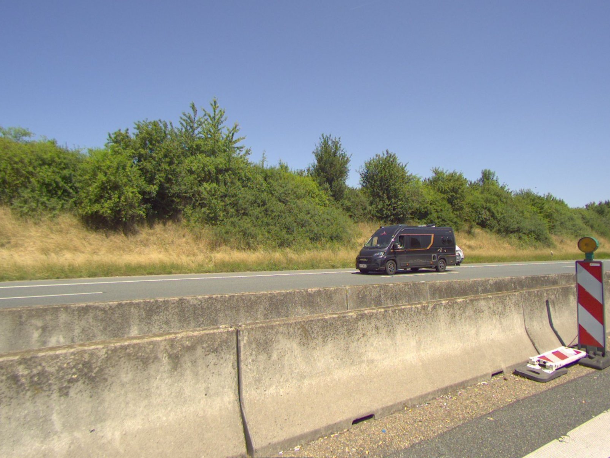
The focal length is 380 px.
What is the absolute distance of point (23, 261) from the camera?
1621 centimetres

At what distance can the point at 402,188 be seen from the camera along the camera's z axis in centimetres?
4038

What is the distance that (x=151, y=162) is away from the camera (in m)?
25.2

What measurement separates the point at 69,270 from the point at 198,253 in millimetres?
8086

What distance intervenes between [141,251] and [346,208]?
19.9m

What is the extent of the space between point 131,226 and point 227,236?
6.20m

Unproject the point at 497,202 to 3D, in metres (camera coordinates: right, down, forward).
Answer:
(25.34, -3.42, 50.70)

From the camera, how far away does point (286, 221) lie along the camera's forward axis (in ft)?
93.0

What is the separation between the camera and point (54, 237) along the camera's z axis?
811 inches

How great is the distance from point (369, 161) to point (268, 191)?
14676 mm

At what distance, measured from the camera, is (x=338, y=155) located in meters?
36.9

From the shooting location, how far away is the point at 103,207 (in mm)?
22195

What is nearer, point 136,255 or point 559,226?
point 136,255

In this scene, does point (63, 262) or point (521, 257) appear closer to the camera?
point (63, 262)

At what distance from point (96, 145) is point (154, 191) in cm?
456

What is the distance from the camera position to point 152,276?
53.5 ft

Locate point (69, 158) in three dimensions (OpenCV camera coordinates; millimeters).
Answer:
(-15369, -4433, 23858)

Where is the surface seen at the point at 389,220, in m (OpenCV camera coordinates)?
(8.67, -0.81, 39.06)

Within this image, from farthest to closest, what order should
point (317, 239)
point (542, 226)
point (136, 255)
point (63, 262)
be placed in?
point (542, 226), point (317, 239), point (136, 255), point (63, 262)

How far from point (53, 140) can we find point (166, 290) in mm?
25018

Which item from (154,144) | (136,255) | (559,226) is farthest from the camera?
(559,226)

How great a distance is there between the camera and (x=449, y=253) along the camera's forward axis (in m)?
22.0
